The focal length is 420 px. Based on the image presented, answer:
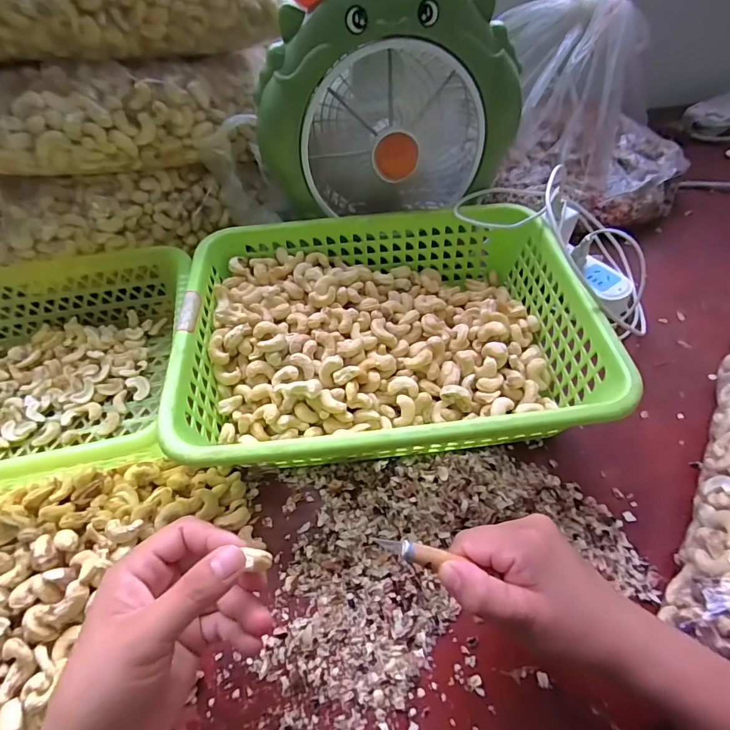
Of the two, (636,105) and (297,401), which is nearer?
(297,401)

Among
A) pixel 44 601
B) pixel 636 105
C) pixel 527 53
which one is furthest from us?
pixel 636 105

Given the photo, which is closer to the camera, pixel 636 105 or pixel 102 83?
pixel 102 83

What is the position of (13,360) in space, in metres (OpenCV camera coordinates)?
(-0.363, -0.004, 0.436)

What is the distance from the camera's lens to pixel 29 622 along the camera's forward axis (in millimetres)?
274

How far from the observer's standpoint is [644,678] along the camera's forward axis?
0.204 m

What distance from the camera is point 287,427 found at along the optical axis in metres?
0.352

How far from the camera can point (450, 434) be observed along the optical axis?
0.285m

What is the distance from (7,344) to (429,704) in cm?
52.5

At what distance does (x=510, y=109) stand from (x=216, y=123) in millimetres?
296

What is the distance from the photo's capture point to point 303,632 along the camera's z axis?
11.58 inches

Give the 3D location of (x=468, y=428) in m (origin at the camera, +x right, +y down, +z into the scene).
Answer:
(0.070, 0.043, 0.285)

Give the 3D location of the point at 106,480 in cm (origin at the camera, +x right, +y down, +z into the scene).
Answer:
(-21.2, 9.5, 34.5)

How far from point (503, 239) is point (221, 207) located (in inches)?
12.76

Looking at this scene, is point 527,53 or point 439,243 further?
point 527,53

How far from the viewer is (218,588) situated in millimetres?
207

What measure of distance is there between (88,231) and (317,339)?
271 millimetres

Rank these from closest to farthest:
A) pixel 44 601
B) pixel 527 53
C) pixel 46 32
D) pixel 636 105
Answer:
pixel 44 601, pixel 46 32, pixel 527 53, pixel 636 105

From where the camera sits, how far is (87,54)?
37.5cm

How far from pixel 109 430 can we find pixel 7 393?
12.4 cm

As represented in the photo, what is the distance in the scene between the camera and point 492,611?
0.209 m

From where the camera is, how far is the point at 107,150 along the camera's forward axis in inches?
15.51

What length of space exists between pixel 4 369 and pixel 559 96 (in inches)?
27.93
